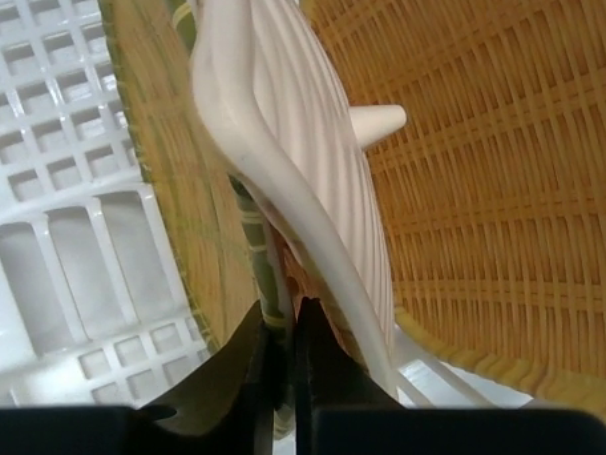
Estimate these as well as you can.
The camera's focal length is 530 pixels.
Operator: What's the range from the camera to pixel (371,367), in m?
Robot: 0.115 metres
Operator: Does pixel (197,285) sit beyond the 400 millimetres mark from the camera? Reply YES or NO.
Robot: NO
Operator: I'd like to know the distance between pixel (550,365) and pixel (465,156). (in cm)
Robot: 8.3 centimetres
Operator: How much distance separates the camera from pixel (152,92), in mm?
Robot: 214 millimetres
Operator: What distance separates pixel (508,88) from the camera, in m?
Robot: 0.174 metres
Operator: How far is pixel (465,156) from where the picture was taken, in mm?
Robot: 204 millimetres
